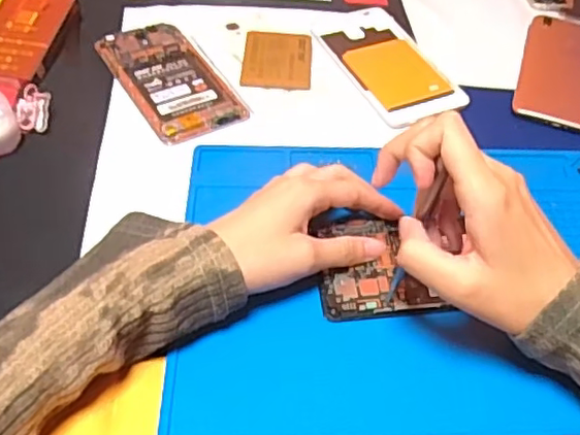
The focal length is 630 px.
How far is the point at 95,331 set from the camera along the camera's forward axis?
0.307 meters

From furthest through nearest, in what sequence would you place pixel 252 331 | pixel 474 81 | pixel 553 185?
1. pixel 474 81
2. pixel 553 185
3. pixel 252 331

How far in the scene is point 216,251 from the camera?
0.336 m

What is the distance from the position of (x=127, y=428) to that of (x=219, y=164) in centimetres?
20.0

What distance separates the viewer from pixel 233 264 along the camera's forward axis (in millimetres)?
338

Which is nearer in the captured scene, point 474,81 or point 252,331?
point 252,331

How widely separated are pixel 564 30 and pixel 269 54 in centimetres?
27.6

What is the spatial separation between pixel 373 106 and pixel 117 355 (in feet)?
0.927

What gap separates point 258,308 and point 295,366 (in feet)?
0.139

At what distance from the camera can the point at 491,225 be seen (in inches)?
11.23

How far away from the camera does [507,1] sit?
624 millimetres

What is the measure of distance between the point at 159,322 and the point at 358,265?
12.5cm

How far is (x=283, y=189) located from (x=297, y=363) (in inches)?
3.94

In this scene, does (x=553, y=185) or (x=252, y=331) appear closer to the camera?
(x=252, y=331)

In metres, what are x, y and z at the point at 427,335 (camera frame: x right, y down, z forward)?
(0.081, 0.069, 0.360)

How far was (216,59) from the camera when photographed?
21.20 inches

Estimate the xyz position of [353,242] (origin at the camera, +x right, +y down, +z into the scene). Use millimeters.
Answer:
(39, 16, 381)

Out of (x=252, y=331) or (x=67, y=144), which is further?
(x=67, y=144)

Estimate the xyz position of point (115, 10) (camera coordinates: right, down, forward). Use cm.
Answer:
(-15.2, -18.1, 58.8)

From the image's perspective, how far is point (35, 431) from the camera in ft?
1.004

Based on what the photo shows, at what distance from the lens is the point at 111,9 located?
0.590m

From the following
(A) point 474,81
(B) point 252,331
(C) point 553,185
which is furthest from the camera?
(A) point 474,81

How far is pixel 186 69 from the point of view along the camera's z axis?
1.733ft
